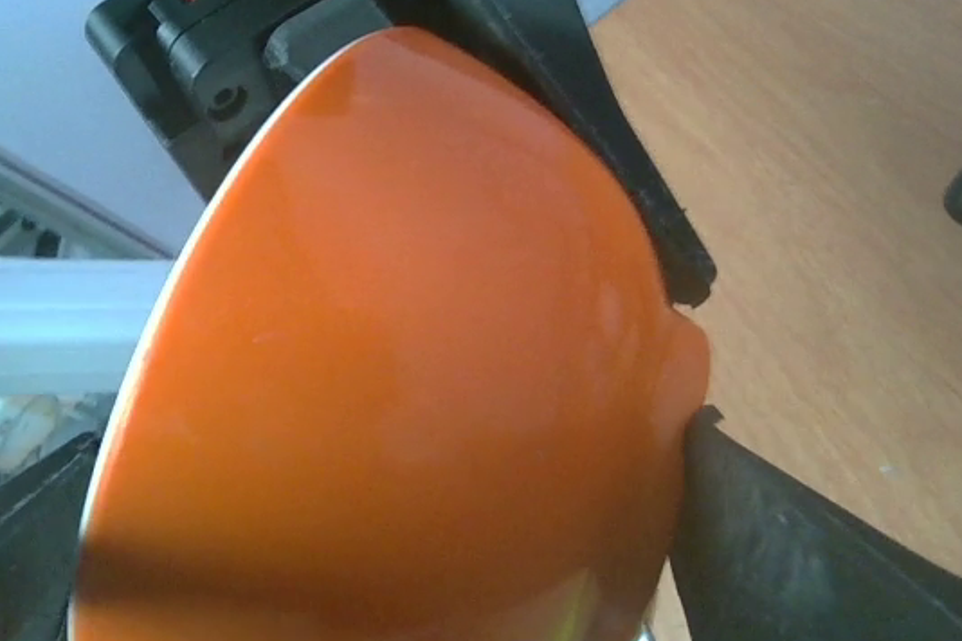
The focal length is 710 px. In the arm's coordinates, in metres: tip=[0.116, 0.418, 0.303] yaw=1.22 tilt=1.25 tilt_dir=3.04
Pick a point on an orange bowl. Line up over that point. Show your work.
Orange bowl: pixel (418, 379)
Going straight down, the gripper lands at: (396, 467)
Offset right in the picture ~ 0.018 m
Offset up in the picture ~ -0.002 m
Picture right, in the arm's axes = (cos(yaw), sin(yaw)) = (cos(1.22), sin(1.22)) = (0.344, 0.939)
Picture up, in the arm's axes = (-sin(yaw), cos(yaw)) = (-0.939, 0.344)
Move = offset right * picture right + offset up * picture up = 0.018 * (0.344, 0.939) + (-0.002) * (-0.939, 0.344) = (0.008, 0.016) m
Goal = tip + move = (0.116, 0.418) + (0.008, 0.016) = (0.124, 0.434) m
Length of the move = sqrt(0.008**2 + 0.016**2) = 0.018 m
Lined up before moving (within 0.02 m)? 0.018 < 0.02, so yes
